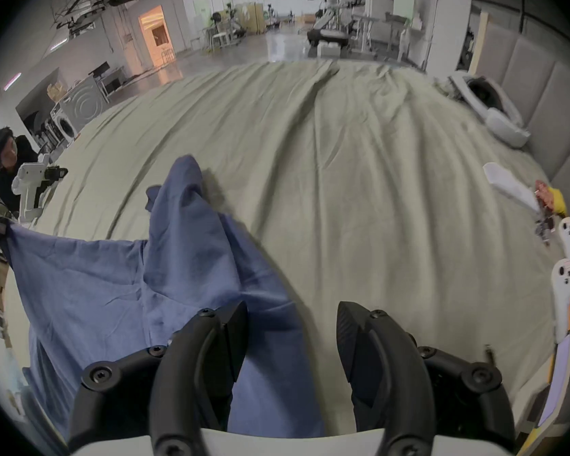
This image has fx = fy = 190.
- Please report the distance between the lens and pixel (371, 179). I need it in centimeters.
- 18.4 cm or so.
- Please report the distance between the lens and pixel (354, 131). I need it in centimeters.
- 22.7 cm or so.
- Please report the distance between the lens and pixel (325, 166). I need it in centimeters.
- 19.8 cm or so.
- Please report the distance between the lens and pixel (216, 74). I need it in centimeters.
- 43.8 cm or so.
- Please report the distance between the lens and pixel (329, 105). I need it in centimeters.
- 26.6 cm or so.
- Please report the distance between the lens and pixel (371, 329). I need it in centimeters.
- 8.8 cm or so.
